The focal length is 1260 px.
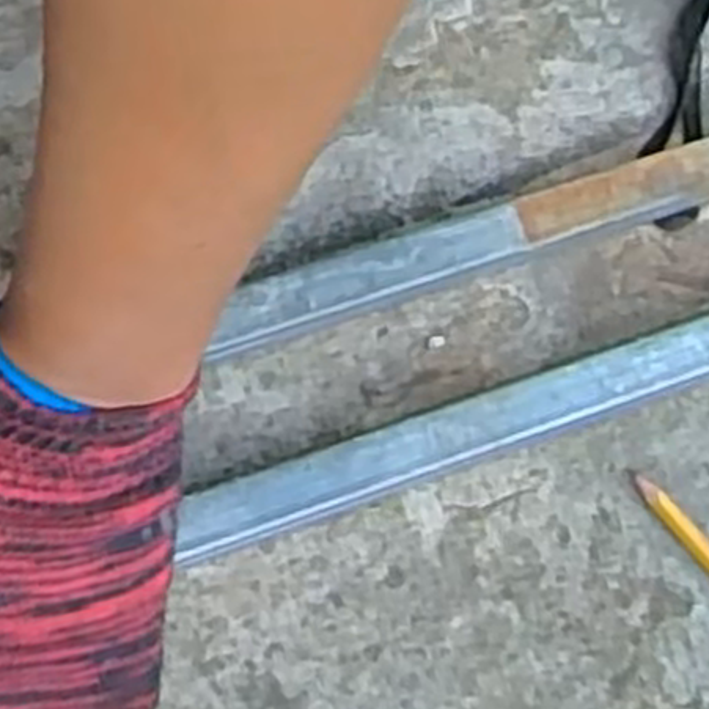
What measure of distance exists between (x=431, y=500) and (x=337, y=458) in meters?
0.04

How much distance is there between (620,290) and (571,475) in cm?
7.7

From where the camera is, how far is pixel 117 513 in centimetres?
38.1

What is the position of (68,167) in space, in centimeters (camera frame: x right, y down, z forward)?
(-6.8, -4.5, 29.6)

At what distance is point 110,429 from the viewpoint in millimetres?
359

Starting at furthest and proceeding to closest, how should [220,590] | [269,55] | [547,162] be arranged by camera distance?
[547,162] → [220,590] → [269,55]

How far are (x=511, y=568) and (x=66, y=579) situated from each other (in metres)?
0.16

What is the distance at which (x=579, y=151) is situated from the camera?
49.8cm

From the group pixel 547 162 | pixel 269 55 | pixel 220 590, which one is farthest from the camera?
pixel 547 162

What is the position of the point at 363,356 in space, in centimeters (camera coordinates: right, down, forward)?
(0.3, 0.0, 46.9)

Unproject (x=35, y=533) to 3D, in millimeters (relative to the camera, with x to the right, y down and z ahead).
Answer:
(-93, 52, 368)

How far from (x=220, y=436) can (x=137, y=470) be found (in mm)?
70

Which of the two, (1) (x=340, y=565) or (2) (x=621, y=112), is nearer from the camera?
(1) (x=340, y=565)

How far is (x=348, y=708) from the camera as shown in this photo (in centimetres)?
42.8

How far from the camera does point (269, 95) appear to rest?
263 mm

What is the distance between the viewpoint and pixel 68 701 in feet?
1.28

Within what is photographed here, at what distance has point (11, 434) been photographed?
0.36 meters

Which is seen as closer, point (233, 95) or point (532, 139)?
point (233, 95)

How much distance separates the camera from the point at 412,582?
44.2 centimetres

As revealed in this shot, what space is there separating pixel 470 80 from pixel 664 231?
9.9 cm

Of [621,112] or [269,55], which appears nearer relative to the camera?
[269,55]

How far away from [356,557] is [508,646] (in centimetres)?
6.0

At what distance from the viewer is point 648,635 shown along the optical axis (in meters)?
0.44
